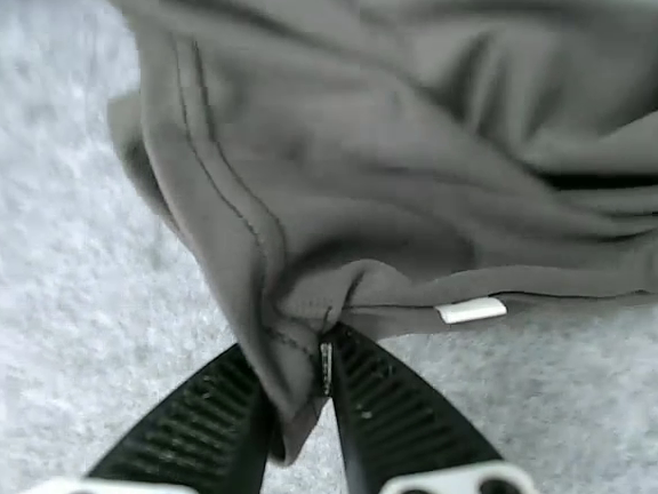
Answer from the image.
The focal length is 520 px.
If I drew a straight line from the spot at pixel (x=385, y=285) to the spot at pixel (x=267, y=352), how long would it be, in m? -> 0.041 metres or so.
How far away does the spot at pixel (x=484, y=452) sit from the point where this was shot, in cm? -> I'd estimate 8.4 centimetres.
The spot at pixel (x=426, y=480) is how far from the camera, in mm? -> The depth is 75 millimetres.
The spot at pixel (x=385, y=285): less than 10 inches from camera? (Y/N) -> Y
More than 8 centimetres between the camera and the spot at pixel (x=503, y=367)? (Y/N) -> Y
